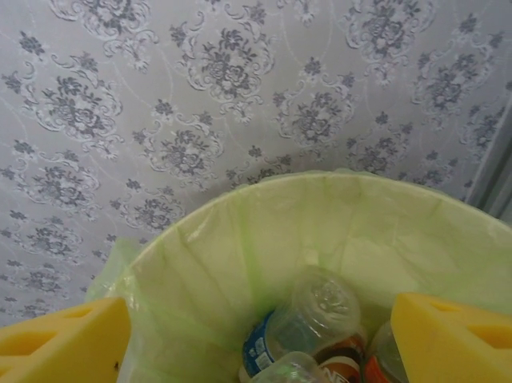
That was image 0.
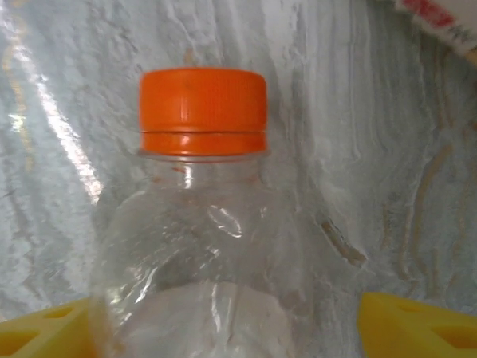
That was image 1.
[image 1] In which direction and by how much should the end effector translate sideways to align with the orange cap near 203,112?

0.7 centimeters to the left

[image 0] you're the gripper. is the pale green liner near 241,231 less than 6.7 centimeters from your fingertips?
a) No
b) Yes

a

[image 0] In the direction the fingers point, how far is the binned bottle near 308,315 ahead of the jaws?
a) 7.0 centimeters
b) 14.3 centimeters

b

